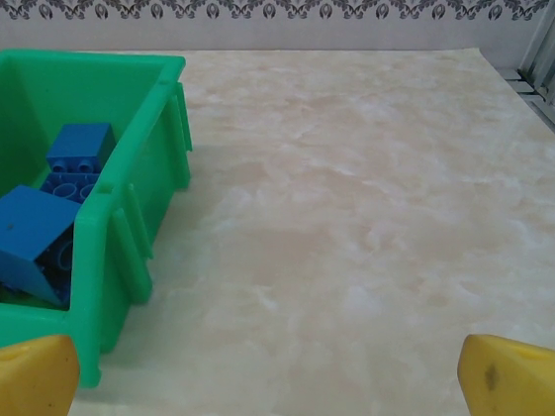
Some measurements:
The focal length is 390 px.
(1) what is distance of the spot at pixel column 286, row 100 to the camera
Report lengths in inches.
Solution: 14.1
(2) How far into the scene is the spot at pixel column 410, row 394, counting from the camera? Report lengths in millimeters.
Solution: 173
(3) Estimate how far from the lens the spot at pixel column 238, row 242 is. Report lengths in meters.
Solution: 0.236
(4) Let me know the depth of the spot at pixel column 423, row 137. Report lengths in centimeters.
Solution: 31.9
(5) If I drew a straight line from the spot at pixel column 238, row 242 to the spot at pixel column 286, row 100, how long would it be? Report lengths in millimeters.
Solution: 174
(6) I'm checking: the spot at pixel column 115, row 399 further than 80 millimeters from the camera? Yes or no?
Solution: yes
